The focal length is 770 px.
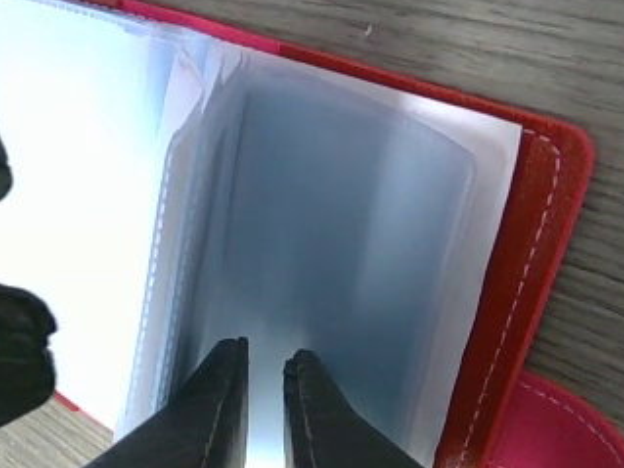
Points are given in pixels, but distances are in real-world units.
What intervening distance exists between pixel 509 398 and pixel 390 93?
0.055 meters

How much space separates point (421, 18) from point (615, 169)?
3.9 cm

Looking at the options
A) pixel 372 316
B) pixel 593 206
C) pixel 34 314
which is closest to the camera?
pixel 34 314

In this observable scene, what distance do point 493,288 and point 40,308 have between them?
7.4cm

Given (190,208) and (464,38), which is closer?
(464,38)

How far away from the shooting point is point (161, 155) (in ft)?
0.529

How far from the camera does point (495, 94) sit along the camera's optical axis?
123 mm

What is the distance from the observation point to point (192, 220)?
0.498 ft

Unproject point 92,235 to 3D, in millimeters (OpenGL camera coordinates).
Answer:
(-52, -1, -180)

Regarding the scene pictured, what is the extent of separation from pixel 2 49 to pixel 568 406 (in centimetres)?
14.9

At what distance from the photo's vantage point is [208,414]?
0.103m

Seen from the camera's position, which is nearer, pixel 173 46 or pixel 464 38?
pixel 464 38

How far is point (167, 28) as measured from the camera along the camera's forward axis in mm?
155

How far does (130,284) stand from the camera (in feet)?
0.577

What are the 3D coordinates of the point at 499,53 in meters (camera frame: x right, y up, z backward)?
(0.029, 0.028, -0.121)

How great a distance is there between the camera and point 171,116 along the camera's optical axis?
158mm

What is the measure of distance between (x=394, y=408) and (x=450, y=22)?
0.221 feet

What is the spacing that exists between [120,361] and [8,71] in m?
0.075

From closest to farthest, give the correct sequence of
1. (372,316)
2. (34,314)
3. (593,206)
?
(34,314)
(593,206)
(372,316)

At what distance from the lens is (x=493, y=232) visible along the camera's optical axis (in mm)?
124

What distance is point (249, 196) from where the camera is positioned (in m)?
0.150

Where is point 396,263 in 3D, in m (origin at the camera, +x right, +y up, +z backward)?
(0.014, -0.005, -0.134)

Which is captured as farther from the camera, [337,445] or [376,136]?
[376,136]
